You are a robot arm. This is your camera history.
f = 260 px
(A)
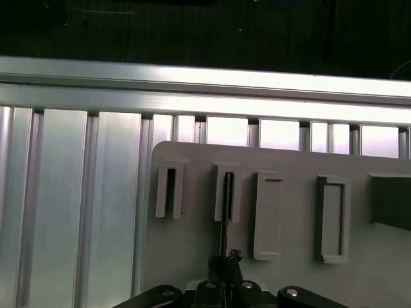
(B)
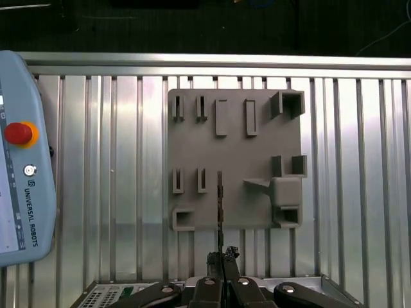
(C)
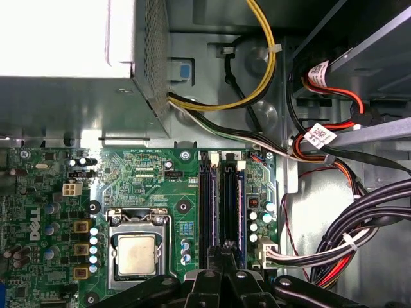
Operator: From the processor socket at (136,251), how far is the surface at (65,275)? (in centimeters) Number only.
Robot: 6.2
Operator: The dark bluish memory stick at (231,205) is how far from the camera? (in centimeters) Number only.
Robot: 20.7
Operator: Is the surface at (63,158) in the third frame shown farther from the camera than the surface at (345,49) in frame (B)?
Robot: no
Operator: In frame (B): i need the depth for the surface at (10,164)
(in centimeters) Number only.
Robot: 34.5
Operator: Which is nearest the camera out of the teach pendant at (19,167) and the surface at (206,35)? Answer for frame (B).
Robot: teach pendant at (19,167)
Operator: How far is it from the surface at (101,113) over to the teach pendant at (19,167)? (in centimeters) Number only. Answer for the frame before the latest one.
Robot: 13.3
